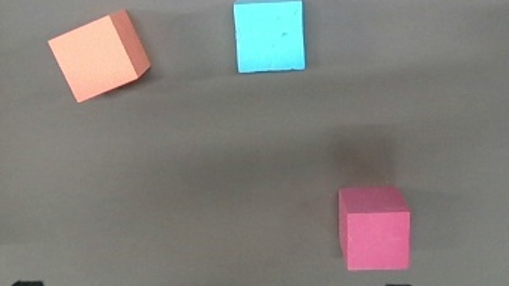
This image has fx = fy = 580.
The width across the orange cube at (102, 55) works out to 7cm.
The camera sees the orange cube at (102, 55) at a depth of 50cm.
